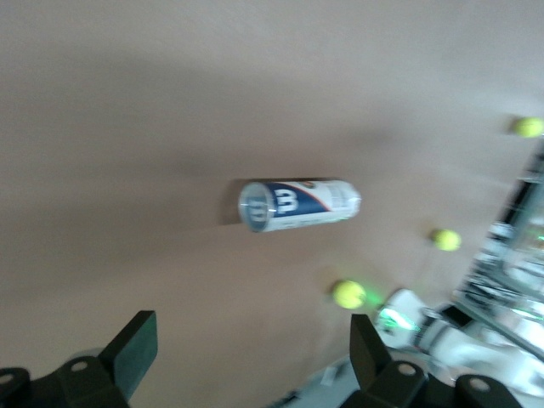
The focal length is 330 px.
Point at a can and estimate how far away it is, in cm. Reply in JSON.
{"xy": [273, 206], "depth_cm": 47.1}
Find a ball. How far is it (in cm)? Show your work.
Pixel: (348, 293)
Endpoints: (333, 289), (364, 299)
Apparent size = sqrt((364 - 333)^2 + (299 - 289)^2) = 33 px
True size: about 8.4 cm
Distance from the camera = focal length * true size / apparent size = 330 * 8.4 / 33 = 84.0 cm
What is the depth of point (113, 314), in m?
0.465
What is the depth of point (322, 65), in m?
0.496
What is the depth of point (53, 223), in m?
0.364
